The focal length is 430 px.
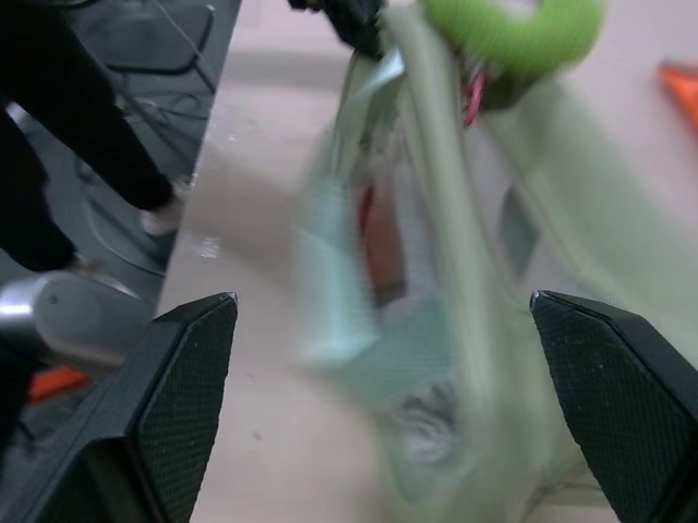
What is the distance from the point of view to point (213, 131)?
371mm

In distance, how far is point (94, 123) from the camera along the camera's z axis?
0.925 metres

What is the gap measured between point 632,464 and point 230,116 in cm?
38.7

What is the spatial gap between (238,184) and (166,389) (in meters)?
0.286

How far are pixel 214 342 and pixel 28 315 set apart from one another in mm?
342

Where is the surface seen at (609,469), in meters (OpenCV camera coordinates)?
(0.046, 0.036, 0.074)

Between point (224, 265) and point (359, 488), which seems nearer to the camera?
point (359, 488)

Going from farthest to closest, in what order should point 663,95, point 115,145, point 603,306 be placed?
point 115,145
point 663,95
point 603,306

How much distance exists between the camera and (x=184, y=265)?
11.19 inches

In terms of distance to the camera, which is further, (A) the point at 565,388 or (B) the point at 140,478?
(A) the point at 565,388

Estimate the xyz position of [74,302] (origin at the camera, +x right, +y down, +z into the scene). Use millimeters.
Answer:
(-239, 37, 378)

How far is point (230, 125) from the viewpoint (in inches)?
14.85

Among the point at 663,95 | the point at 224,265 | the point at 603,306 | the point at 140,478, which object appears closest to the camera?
the point at 140,478

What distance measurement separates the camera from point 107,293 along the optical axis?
1.386 feet

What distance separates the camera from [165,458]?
2.49 inches

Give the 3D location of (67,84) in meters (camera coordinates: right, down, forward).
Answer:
(-0.537, -0.343, 0.826)

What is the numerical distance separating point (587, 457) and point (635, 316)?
0.029m

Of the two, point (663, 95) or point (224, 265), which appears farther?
point (663, 95)

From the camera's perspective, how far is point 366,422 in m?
0.223

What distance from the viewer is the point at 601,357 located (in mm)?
76

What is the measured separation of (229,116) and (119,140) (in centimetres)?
77.3

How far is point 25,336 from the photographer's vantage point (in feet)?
1.134
